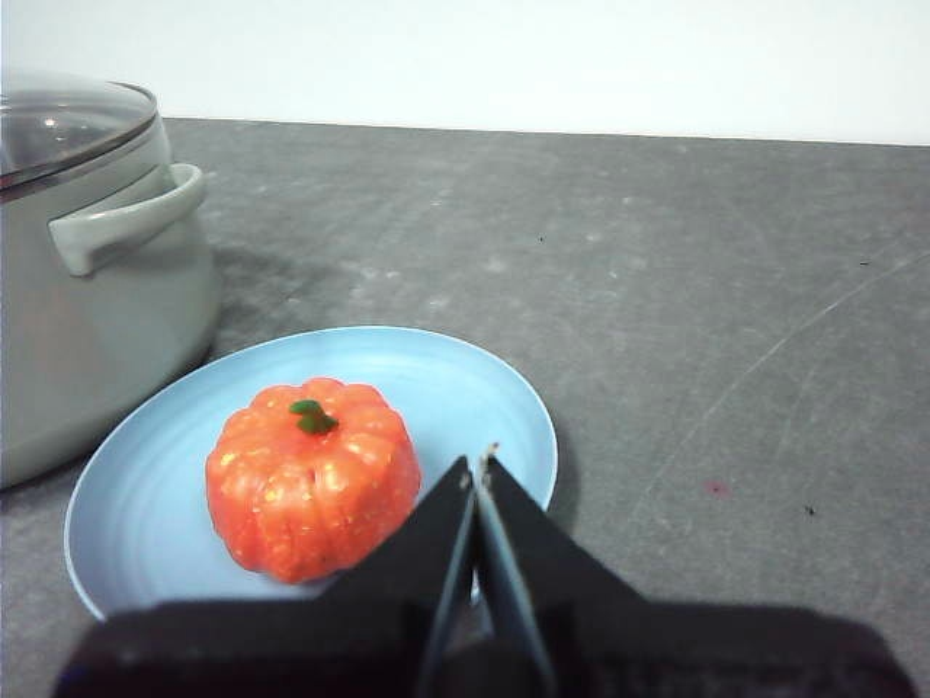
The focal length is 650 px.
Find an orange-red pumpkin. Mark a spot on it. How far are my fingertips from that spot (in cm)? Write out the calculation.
Where the fingertips would meet: pixel (476, 473), depth ~ 13.4 cm
Orange-red pumpkin: pixel (310, 477), depth ~ 22.6 cm
Ahead = object depth - fingertip depth = 22.6 - 13.4 = 9.2 cm
Right of the fingertips ~ -5.7 cm
Down from the fingertips ~ 1.9 cm
Total distance = sqrt(ahead**2 + right**2 + down**2) = sqrt(9.2**2 + (-5.7)**2 + 1.9**2) = 11.0 cm
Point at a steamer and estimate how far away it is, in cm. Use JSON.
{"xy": [87, 335], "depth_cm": 28.1}
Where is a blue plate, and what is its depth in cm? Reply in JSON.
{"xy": [146, 495], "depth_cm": 28.5}
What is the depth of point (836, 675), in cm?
5.4
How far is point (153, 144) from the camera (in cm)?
31.1
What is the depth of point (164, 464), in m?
0.301
